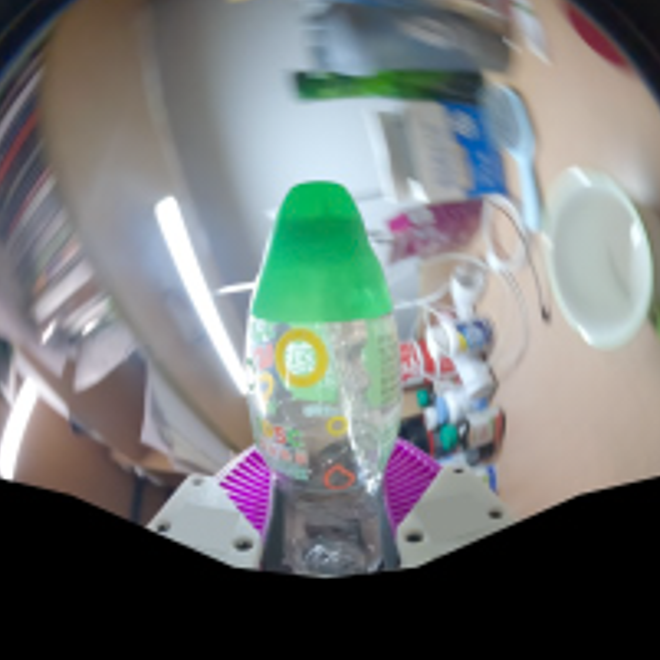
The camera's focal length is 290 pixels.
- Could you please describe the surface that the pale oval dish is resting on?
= It is resting on a plain, light beige surface, like a tabletop.
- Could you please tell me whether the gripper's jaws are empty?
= No, they aren't.
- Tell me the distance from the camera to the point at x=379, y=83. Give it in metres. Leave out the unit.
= 0.241
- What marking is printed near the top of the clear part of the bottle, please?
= A yellow ring
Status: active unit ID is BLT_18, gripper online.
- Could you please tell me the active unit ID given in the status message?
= The active unit ID is BLT_18.
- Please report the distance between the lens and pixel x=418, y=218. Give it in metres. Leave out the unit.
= 0.351
